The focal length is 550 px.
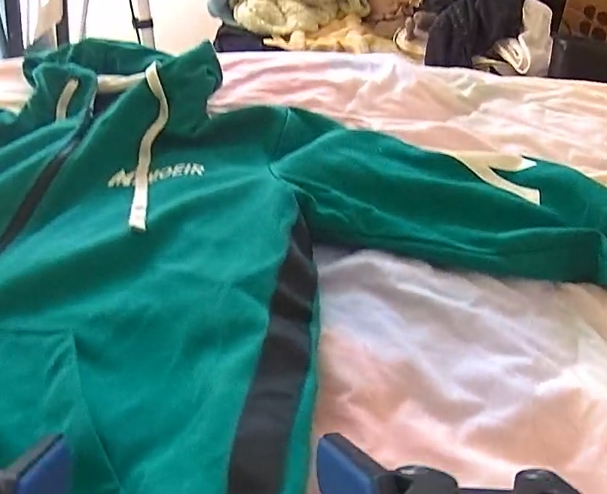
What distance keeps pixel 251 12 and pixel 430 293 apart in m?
1.350

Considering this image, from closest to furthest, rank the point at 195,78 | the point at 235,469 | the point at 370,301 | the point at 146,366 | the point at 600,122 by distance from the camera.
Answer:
1. the point at 235,469
2. the point at 146,366
3. the point at 370,301
4. the point at 195,78
5. the point at 600,122

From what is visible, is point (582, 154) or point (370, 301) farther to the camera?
point (582, 154)

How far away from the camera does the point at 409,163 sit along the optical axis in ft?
1.926

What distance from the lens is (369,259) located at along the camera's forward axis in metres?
0.487

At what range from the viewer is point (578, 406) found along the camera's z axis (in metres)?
0.375

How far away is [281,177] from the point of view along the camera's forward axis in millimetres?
541

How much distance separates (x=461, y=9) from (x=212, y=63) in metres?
1.009

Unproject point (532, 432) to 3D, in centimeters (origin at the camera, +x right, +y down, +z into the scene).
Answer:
(16.8, 12.5, 36.1)

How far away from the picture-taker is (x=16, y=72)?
793 mm

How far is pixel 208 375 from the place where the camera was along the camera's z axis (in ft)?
1.124

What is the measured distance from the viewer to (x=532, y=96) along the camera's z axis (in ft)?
2.744

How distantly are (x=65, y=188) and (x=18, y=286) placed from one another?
15.3cm

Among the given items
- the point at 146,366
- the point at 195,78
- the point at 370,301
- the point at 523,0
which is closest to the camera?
the point at 146,366

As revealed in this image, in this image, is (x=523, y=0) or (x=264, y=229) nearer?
(x=264, y=229)

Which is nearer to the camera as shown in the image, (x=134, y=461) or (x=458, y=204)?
(x=134, y=461)

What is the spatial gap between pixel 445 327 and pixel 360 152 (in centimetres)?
22.4

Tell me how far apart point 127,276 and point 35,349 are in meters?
0.097

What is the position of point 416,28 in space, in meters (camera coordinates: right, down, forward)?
(0.334, -0.610, 1.474)

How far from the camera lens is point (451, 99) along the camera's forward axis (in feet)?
2.545

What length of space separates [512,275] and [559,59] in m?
0.971

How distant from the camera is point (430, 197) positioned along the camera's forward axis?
54.5 cm

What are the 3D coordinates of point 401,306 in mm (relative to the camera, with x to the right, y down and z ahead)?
(81, 47, 456)
